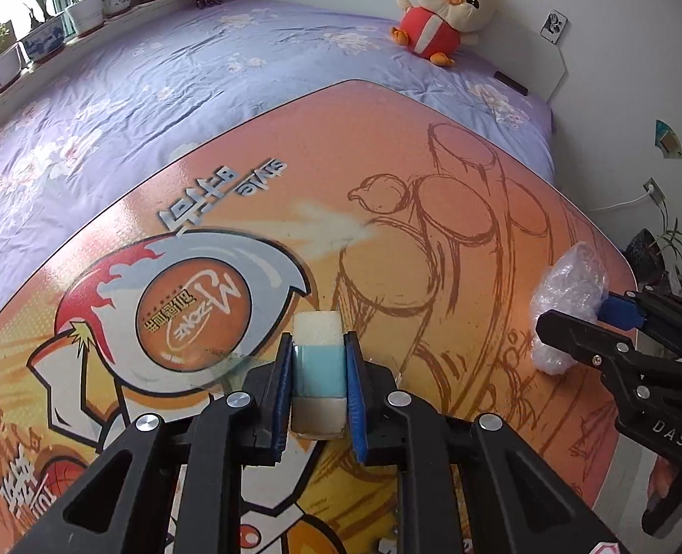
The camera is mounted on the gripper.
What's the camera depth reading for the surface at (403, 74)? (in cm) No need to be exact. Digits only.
80

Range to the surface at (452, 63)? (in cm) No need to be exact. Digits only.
87

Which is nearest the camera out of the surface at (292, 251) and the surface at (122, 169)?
surface at (292, 251)

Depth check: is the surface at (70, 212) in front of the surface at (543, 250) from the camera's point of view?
No

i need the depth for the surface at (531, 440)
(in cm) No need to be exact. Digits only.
12

